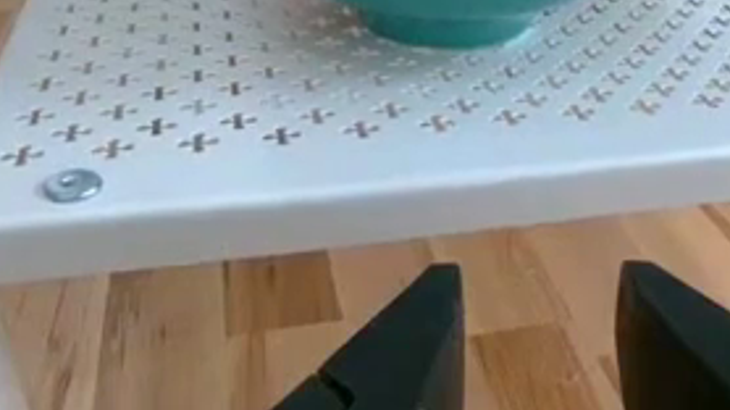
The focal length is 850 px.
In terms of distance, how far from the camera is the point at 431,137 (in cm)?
17.4

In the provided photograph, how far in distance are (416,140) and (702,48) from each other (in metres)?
0.094

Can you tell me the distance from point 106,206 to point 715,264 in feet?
0.934

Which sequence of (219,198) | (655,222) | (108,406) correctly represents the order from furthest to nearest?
(655,222) > (108,406) > (219,198)

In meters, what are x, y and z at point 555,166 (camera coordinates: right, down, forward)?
(0.038, -0.008, 0.164)

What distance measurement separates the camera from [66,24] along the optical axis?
0.226 meters

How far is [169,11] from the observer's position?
0.771 ft

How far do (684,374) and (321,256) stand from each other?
0.987 ft

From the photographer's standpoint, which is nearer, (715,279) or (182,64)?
(182,64)

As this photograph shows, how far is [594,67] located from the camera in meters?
0.205

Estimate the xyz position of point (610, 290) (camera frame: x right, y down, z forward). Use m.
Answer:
(0.103, 0.036, 0.344)

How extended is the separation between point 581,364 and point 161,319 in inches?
6.41

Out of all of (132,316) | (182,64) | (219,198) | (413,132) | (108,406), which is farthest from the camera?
(132,316)

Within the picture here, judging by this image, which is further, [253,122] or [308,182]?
[253,122]

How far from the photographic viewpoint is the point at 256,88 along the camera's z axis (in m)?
0.194

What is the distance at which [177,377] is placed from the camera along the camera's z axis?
316mm

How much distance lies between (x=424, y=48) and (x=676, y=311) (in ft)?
0.459

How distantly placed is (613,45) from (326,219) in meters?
0.104

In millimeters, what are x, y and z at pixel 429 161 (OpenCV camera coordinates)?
(13, -9, 165)

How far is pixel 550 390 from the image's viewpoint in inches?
11.86

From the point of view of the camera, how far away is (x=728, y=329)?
3.12 inches

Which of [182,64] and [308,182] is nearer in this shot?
[308,182]

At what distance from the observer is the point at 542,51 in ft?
0.699
